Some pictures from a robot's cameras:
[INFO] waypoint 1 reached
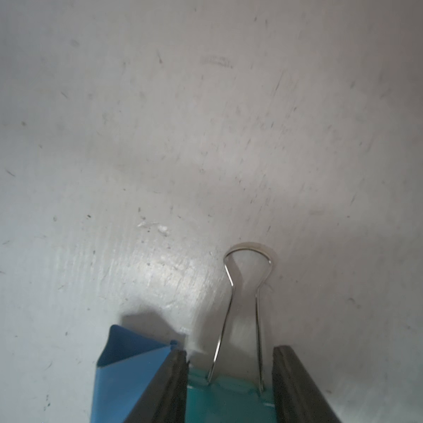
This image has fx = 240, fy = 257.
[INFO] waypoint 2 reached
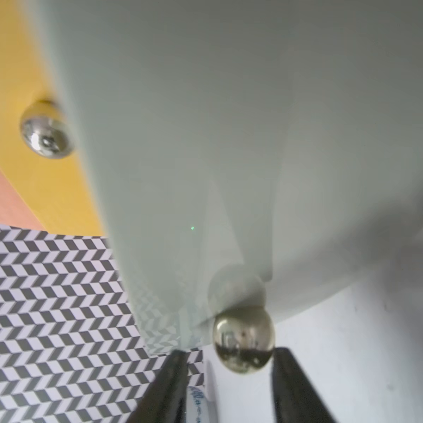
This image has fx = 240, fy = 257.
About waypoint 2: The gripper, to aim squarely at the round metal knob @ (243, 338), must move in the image up.
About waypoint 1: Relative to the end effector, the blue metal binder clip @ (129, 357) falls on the left.
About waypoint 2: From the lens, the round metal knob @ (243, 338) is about 0.078 metres away.
